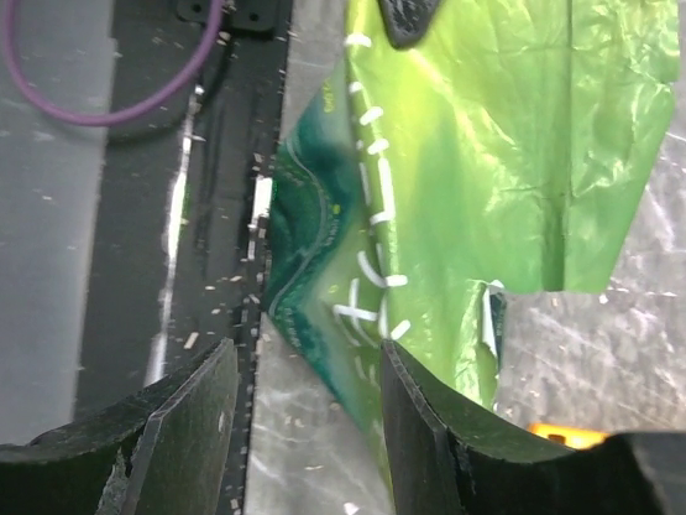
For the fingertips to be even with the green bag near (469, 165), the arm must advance 0.08 m.
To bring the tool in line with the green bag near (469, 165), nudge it right.
